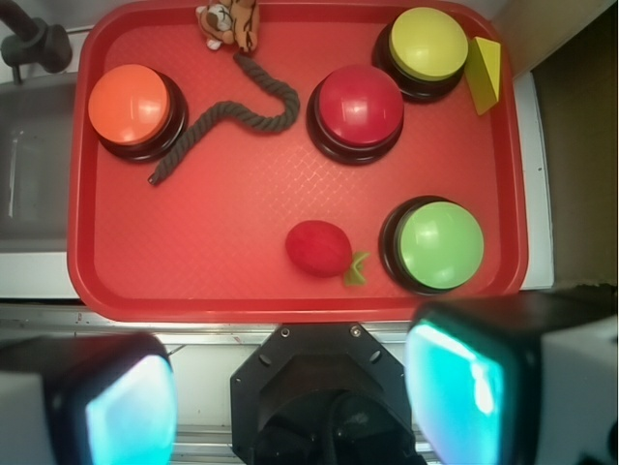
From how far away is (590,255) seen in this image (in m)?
0.247

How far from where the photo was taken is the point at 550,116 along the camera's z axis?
0.909ft

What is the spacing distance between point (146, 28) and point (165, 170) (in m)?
0.140

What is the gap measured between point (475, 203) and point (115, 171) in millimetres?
315

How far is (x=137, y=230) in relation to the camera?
266mm

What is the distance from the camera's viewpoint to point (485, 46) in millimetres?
261

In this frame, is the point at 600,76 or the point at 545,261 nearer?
the point at 600,76

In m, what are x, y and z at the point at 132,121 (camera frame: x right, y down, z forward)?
(-0.127, -0.091, 0.246)

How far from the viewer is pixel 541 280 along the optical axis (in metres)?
0.275

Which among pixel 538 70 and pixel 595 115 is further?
pixel 538 70

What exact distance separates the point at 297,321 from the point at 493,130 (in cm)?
24.4

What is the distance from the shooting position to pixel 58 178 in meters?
0.287

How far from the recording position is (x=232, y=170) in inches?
10.74

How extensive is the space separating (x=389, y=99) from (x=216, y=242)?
182 mm

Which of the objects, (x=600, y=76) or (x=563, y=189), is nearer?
(x=600, y=76)

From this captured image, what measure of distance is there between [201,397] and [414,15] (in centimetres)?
36.5

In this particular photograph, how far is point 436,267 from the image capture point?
0.240 metres

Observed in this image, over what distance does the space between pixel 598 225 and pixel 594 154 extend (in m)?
0.059

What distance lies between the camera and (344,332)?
0.829ft

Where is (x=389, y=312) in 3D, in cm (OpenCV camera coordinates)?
(7.6, 6.0, 25.5)

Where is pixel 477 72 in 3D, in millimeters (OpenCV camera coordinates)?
(163, -147, 270)
